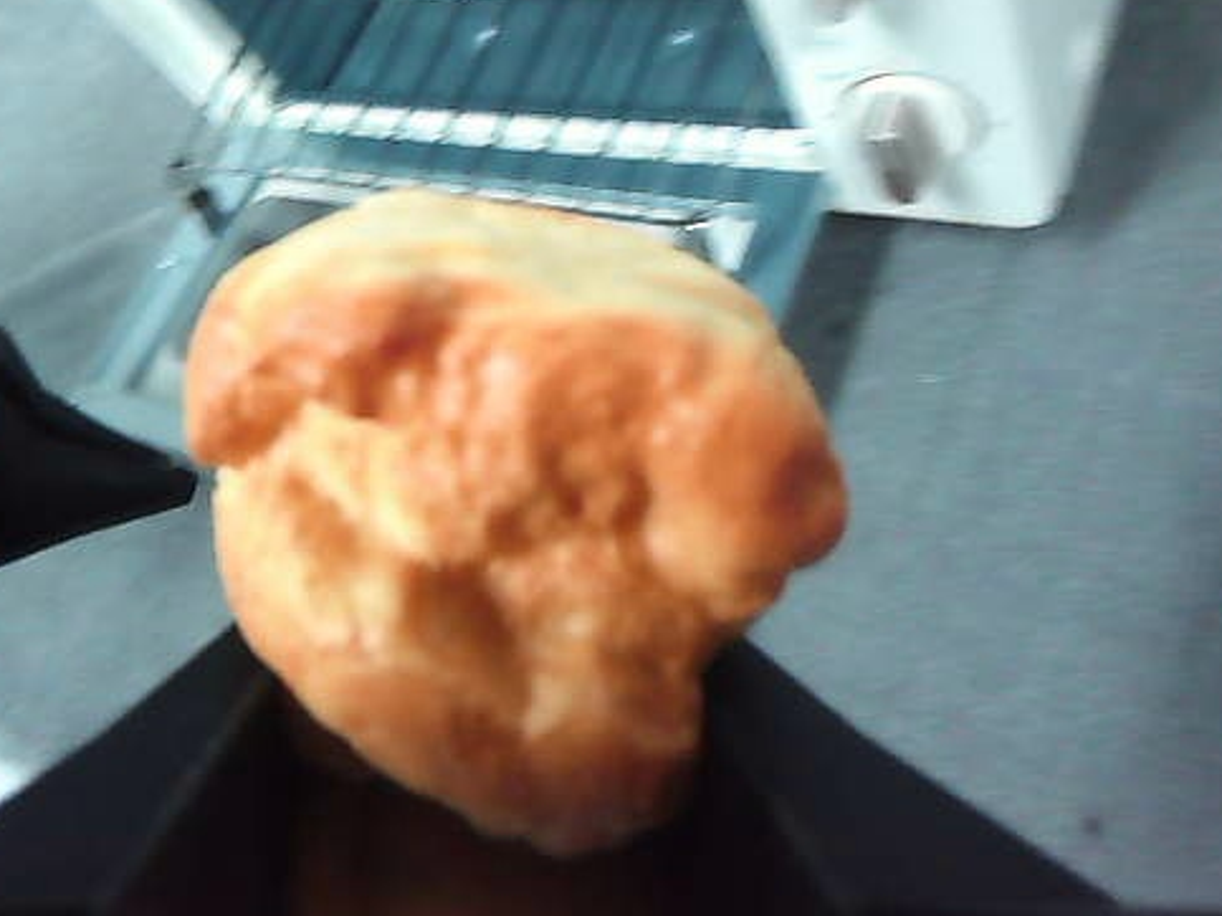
The bread has a depth from the camera of 7.8cm.
The bread is approximately 4.7cm in width.
